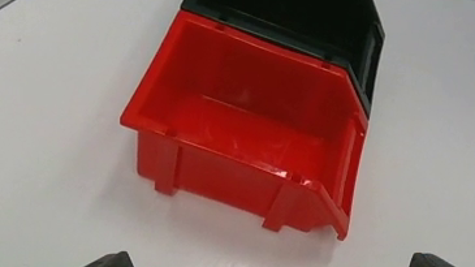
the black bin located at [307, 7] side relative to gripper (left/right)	Right.
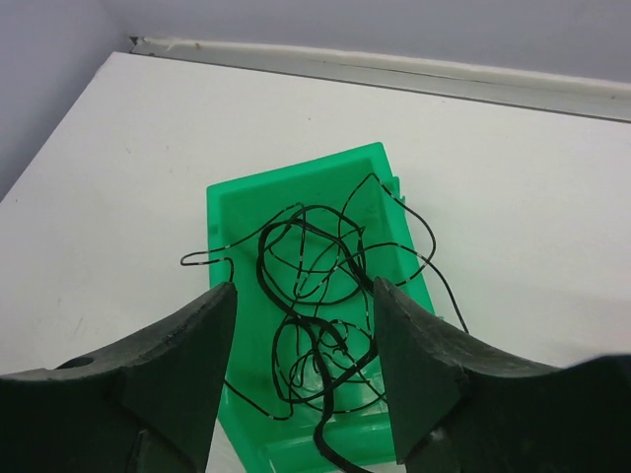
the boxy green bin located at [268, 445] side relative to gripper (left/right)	Left.
